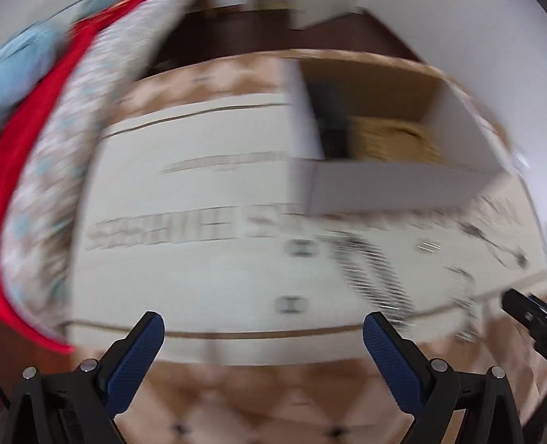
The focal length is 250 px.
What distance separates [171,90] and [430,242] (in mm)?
345

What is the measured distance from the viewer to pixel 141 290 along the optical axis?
17.2 cm

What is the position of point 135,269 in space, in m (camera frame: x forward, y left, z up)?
(0.179, 0.116, -0.039)

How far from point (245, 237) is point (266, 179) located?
55 mm

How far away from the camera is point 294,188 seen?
20.4 centimetres

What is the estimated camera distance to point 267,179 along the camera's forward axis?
0.21 meters

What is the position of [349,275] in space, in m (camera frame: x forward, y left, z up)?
(0.174, -0.057, -0.039)

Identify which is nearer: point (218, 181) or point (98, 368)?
point (98, 368)

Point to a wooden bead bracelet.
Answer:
(392, 135)

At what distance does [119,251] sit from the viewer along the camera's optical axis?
18.6 centimetres

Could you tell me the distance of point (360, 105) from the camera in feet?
0.73

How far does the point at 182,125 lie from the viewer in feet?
0.80

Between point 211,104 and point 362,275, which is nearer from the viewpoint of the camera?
point 362,275

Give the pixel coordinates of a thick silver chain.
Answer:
(372,274)

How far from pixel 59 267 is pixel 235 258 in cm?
24.2

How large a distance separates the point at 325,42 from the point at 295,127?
1338 mm

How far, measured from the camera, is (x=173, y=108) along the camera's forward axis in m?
0.26

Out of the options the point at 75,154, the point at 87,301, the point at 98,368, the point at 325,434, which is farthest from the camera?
the point at 75,154

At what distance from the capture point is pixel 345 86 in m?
0.20

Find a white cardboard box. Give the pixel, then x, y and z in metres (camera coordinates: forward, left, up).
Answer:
[392,187], at (0.154, -0.082, 0.025)
